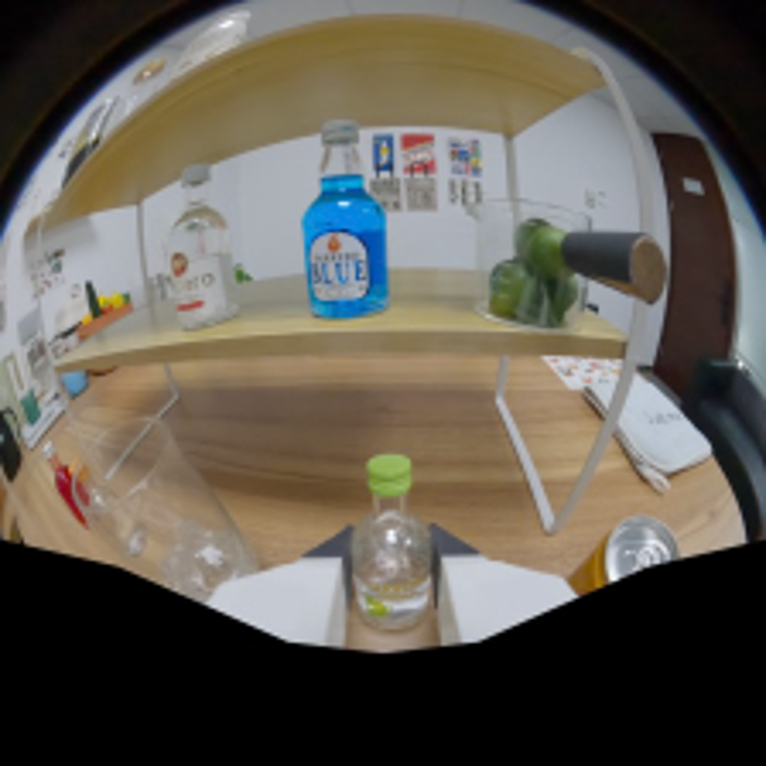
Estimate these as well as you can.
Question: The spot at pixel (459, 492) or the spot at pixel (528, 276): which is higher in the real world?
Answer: the spot at pixel (528, 276)

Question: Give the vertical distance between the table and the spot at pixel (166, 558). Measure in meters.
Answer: around 0.108 m

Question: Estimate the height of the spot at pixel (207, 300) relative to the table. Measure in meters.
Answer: around 0.176 m

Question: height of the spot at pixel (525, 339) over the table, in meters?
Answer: around 0.157 m

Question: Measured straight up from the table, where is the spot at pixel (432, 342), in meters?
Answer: around 0.154 m

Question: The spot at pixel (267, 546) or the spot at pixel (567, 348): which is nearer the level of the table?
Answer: the spot at pixel (267, 546)

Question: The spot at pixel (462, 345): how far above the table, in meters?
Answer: around 0.153 m

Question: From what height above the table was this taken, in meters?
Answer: around 0.199 m

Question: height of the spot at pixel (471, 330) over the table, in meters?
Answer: around 0.160 m

